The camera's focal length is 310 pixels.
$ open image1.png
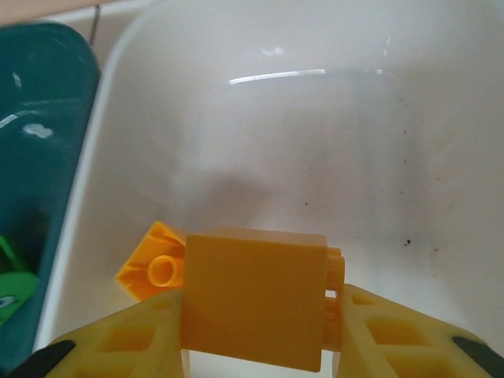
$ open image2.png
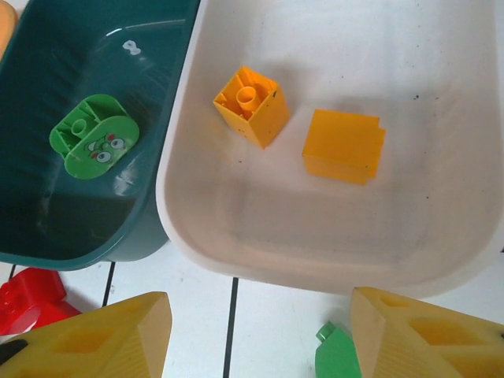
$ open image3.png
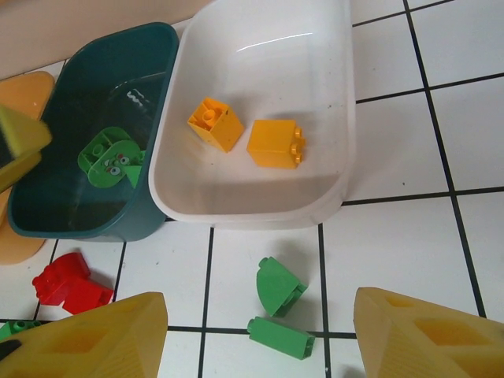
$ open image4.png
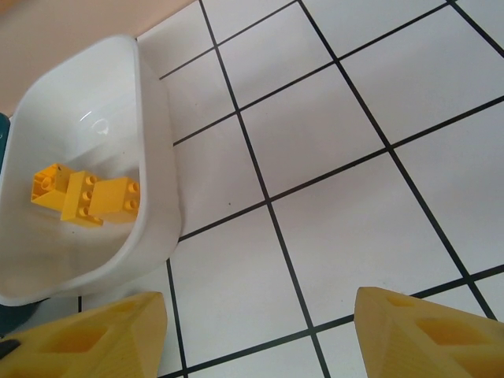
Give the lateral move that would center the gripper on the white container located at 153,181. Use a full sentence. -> The left-right offset of the white container located at 153,181 with respect to the end effector is 0.075m left.
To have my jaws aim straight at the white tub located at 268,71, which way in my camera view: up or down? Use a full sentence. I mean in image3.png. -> To be aimed dead at the white tub located at 268,71, I should move in my camera view up.
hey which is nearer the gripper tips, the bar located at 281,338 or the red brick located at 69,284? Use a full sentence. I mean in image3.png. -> Checking the bar located at 281,338 against the red brick located at 69,284, the one nearer my gripper is the bar.
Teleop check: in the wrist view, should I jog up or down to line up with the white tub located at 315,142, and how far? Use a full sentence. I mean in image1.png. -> Seen from the wrist camera, the white tub located at 315,142 sits off the gripper axis vertically, at 0.019m up.
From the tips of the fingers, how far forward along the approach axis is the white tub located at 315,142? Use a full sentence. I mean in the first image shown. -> The along-axis distance from the fingertips to the white tub located at 315,142 works out to 0.101m.
